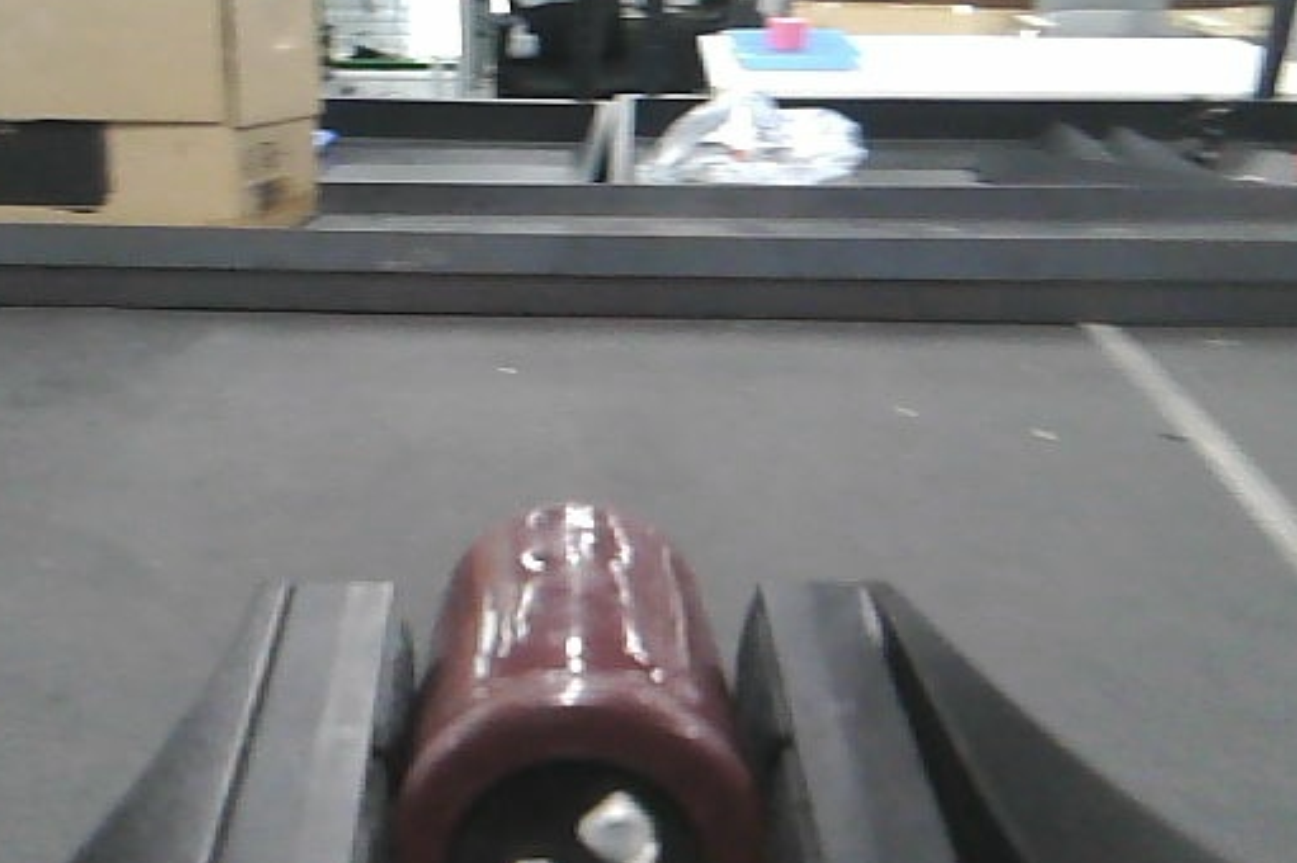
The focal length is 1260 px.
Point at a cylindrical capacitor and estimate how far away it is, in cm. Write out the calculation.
Pixel: (574, 742)
Edges: (412, 742), (742, 742)
Apparent span = 742 - 412 = 330 px
Actual span ~ 2.4 cm
Distance from the camera = focal length * actual span / apparent span = 1260 * 2.4 / 330 = 9.2 cm
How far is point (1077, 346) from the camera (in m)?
0.997
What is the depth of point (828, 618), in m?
0.104
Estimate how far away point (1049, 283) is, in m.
1.007
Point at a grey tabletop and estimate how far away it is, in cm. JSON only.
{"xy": [67, 524], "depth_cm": 76.7}
